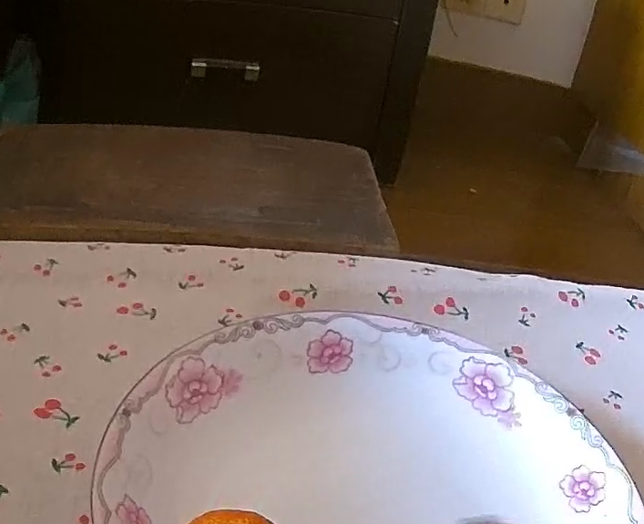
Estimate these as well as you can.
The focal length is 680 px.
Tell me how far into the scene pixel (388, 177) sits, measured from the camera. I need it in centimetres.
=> 105.2 cm.
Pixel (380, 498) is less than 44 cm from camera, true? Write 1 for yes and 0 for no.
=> 1
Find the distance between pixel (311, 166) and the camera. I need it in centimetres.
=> 47.2 cm.
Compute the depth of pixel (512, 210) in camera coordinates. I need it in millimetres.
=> About 1088 mm.
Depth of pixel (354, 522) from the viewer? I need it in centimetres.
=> Roughly 22.1 cm.
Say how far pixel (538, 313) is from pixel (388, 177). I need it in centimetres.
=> Around 70.5 cm.
